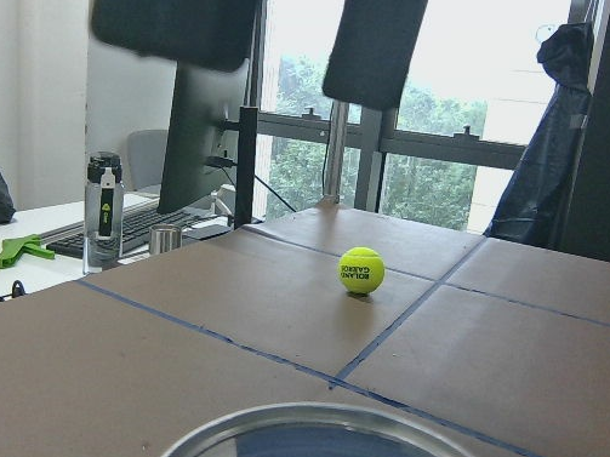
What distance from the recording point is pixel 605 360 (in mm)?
711

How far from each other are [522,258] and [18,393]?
931 millimetres

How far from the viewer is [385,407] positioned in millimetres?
547

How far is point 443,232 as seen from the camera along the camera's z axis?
1.266 metres

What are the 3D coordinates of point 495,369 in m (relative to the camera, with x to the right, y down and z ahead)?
(0.214, 0.158, 0.654)

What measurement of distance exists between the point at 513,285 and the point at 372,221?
402 mm

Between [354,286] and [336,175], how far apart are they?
62.3cm

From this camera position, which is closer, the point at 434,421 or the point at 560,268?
the point at 434,421

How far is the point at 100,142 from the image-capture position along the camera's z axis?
2292 millimetres

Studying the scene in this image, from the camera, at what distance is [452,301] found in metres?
0.853

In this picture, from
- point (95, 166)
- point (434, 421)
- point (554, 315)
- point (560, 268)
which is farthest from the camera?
point (560, 268)

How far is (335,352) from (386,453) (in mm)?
178

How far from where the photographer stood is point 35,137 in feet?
7.747

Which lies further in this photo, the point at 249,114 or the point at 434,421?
the point at 249,114

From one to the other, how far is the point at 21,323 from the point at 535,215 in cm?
200.0

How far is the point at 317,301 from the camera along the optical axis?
790 mm

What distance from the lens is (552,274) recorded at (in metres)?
1.047

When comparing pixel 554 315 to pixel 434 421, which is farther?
pixel 554 315

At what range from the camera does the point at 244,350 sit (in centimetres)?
62.3

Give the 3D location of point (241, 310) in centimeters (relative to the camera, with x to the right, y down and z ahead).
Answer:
(-8.1, 10.6, 72.7)

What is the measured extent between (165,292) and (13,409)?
29.7 cm

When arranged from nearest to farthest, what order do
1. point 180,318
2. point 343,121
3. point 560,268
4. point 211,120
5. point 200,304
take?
point 180,318 → point 200,304 → point 560,268 → point 211,120 → point 343,121

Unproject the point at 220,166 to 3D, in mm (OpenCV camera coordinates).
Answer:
(-194, -141, 1276)
